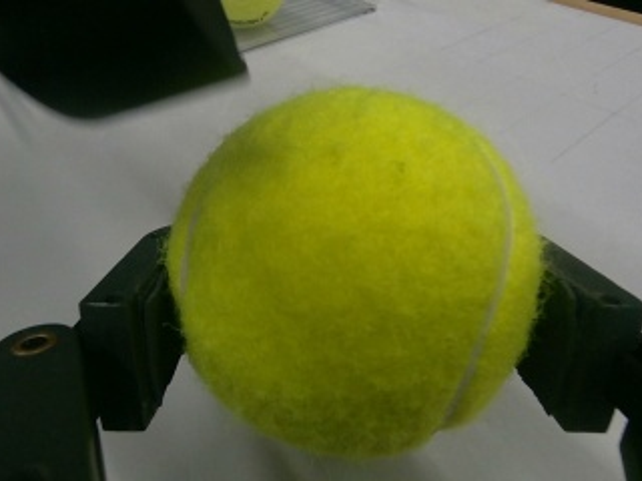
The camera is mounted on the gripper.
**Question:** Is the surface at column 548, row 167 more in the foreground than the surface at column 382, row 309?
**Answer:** no

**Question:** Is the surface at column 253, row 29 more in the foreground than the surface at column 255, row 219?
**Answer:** no

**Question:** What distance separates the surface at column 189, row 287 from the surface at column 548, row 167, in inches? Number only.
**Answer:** 7.9

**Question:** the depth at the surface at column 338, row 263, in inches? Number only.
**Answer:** 2.4

